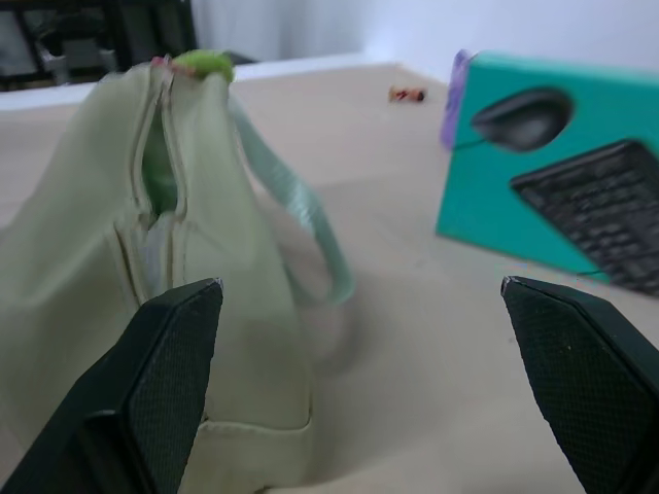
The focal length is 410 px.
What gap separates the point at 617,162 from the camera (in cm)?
28.4

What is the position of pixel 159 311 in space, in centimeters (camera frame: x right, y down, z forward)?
(-3.1, 1.2, 7.5)

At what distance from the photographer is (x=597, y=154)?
287 millimetres

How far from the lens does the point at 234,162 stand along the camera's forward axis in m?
0.19

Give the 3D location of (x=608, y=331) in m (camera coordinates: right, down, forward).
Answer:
(0.048, 0.015, 0.068)

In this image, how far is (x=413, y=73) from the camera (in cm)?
85.0

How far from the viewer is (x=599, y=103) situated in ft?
0.90

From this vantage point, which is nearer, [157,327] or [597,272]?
[157,327]

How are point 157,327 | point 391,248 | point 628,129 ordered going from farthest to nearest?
point 391,248 > point 628,129 > point 157,327

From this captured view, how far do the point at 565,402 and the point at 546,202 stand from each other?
281 mm

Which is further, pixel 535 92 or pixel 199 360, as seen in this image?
pixel 535 92

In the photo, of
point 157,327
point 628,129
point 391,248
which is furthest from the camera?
point 391,248

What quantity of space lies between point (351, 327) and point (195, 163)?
0.518 feet

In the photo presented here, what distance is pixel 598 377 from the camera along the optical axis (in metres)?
0.07

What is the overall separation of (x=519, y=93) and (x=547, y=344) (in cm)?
26.2

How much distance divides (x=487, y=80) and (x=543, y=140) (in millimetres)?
60

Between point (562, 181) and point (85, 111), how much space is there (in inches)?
12.54

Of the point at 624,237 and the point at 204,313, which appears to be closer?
the point at 204,313

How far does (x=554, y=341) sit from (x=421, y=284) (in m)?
0.25

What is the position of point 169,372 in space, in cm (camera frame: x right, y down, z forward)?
(-2.7, 2.1, 6.9)

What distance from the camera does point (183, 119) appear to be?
0.702ft

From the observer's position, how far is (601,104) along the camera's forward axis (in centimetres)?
27.2

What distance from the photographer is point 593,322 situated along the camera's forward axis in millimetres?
71
